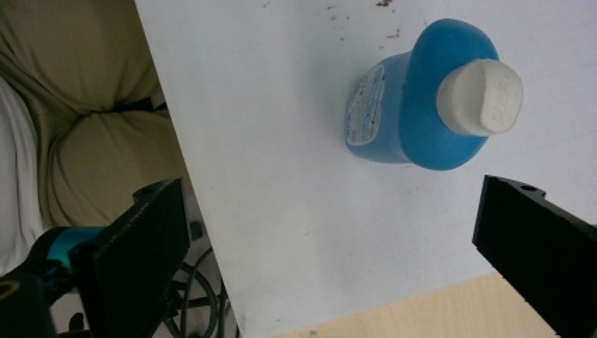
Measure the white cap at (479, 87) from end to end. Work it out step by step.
True size ~ 3.2 cm
Edges: (479, 59), (479, 135)
Apparent size = 135 - 59 = 76 px
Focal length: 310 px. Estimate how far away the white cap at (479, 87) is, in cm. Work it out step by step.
Distance from the camera = focal length * true size / apparent size = 310 * 3.2 / 76 = 13.1 cm
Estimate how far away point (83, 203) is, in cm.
40.1
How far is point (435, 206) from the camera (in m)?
0.332
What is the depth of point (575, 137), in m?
0.333
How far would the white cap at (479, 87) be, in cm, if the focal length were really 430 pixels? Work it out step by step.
Distance from the camera = focal length * true size / apparent size = 430 * 3.2 / 76 = 18.1 cm
